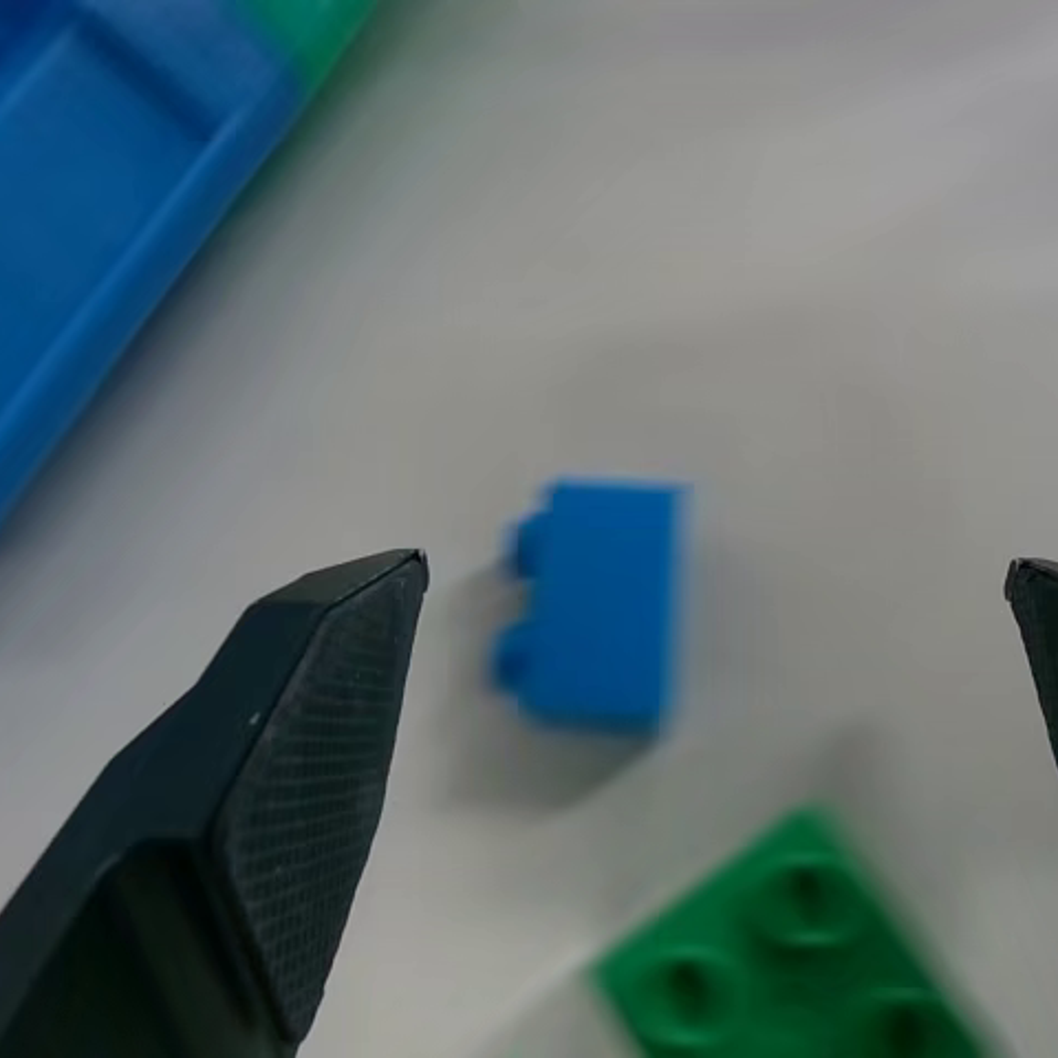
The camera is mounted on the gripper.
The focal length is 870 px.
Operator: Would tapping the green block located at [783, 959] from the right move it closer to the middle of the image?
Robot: yes
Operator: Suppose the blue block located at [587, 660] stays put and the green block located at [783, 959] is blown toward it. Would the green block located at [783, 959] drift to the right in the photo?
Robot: no
